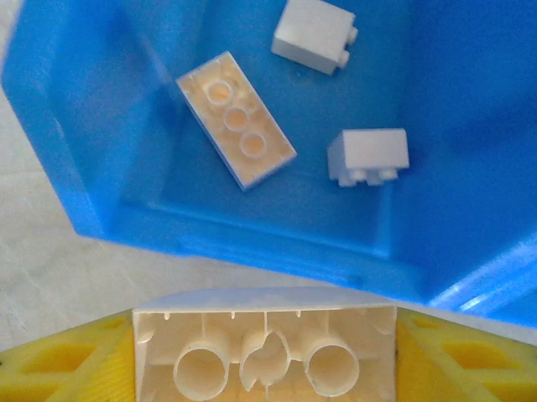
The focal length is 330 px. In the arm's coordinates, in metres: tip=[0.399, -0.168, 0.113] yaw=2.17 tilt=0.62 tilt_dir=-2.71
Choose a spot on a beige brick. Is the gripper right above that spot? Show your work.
Beige brick: at (265, 331)
Where the gripper would land: (266, 326)
Offset right in the image ≈ -0.002 m
Offset up in the image ≈ 0.001 m
Image right, in the arm's axes = (cos(yaw), sin(yaw)) = (cos(2.17), sin(2.17)) = (-0.564, 0.826)
Image up, in the arm's axes = (-sin(yaw), cos(yaw)) = (-0.826, -0.564)
Move = offset right · image right + offset up · image up = -0.002 · (-0.564, 0.826) + 0.001 · (-0.826, -0.564) = (0.000, -0.002) m
Goal = tip + move = (0.399, -0.168) + (0.000, -0.002) = (0.399, -0.170) m
Length of the move = √(0.000² + (-0.002)²) = 0.002 m
Lined up (within 0.02 m)? 0.002 < 0.02, so yes
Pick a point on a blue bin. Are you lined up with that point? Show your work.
Blue bin: at (252, 239)
Where the gripper would land: (266, 326)
Offset right in the image ≈ -0.001 m
Offset up in the image ≈ 0.026 m
Image right, in the arm's axes = (cos(yaw), sin(yaw)) = (cos(2.17), sin(2.17)) = (-0.564, 0.826)
Image up, in the arm's axes = (-sin(yaw), cos(yaw)) = (-0.826, -0.564)
Move = offset right · image right + offset up · image up = -0.001 · (-0.564, 0.826) + 0.026 · (-0.826, -0.564) = (-0.021, -0.015) m
Goal = tip + move = (0.399, -0.168) + (-0.021, -0.015) = (0.378, -0.183) m
Length of the move = √((-0.021)² + (-0.015)²) = 0.026 m
Lined up (within 0.02 m)? 0.026 ≥ 0.02, so no
